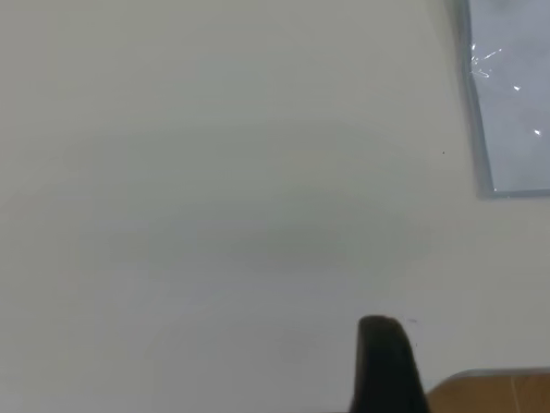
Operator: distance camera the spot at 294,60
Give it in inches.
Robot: It's 22.3 in away.
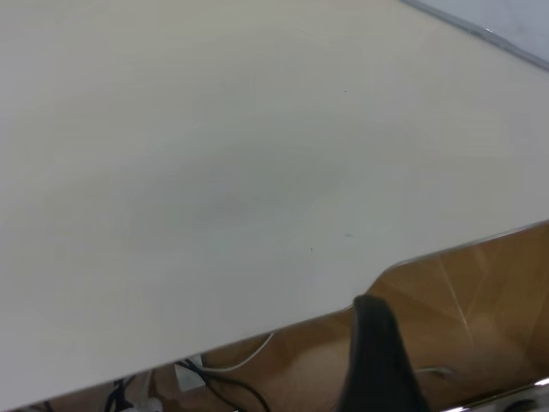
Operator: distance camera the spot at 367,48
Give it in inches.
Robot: It's 20.1 in away.
